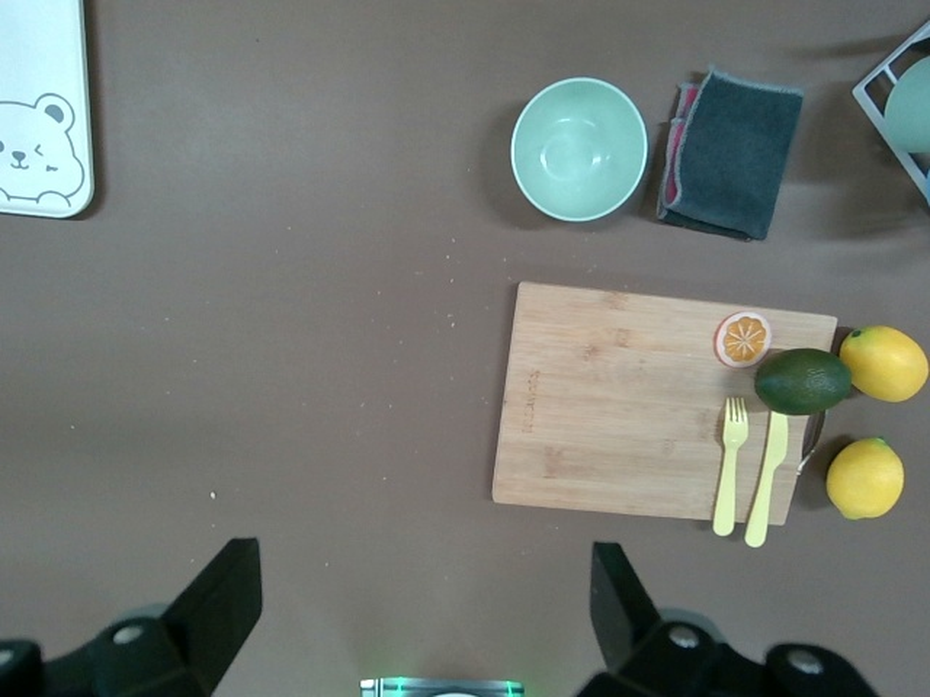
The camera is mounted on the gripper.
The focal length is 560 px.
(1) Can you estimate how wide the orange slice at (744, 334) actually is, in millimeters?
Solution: 57 mm
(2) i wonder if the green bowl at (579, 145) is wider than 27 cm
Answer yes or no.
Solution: no
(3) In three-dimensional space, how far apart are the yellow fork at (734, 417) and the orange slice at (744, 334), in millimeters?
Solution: 87 mm
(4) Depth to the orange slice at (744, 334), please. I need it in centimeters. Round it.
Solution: 57 cm
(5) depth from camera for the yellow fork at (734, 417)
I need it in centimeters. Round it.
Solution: 58 cm
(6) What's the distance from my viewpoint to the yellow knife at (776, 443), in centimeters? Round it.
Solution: 59 cm
